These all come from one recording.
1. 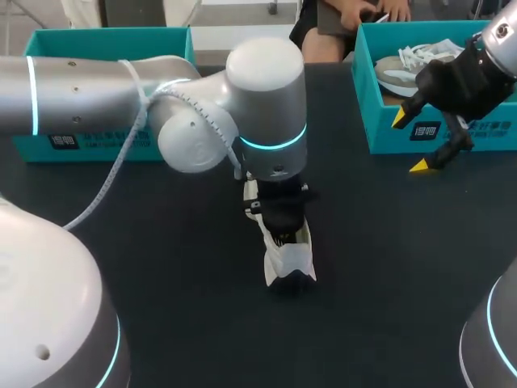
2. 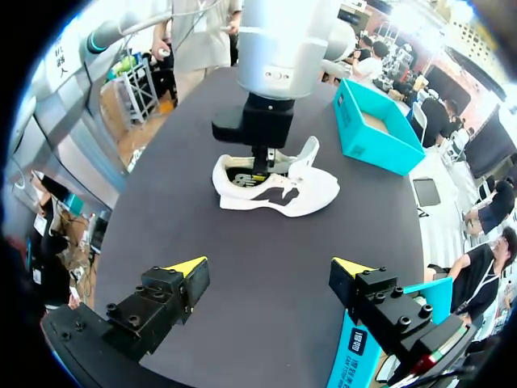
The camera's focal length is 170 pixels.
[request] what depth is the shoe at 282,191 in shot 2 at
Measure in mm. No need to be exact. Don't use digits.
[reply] three hundred thirty-five millimetres
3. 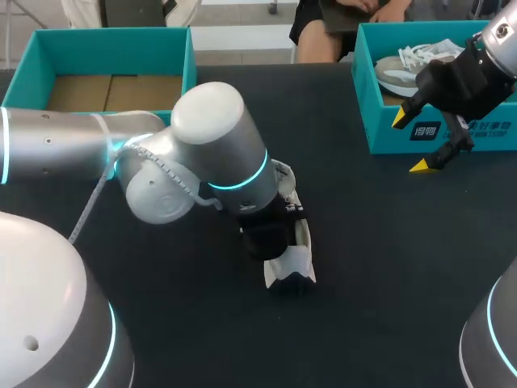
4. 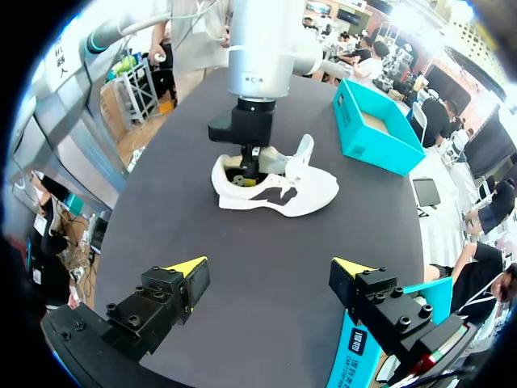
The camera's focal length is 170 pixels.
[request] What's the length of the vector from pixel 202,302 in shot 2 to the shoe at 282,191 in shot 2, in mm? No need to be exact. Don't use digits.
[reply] two hundred eighty-four millimetres
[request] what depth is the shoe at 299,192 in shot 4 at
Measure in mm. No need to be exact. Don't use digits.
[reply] three hundred fifty-one millimetres
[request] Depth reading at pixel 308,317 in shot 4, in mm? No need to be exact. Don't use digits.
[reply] two hundred ninety millimetres
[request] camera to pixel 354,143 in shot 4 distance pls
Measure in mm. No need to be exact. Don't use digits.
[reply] four hundred forty-nine millimetres
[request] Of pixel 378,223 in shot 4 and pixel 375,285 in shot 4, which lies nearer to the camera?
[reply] pixel 375,285 in shot 4
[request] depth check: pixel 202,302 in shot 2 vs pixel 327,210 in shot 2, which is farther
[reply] pixel 327,210 in shot 2
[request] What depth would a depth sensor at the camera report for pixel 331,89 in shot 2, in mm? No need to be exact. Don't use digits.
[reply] seven hundred forty-three millimetres
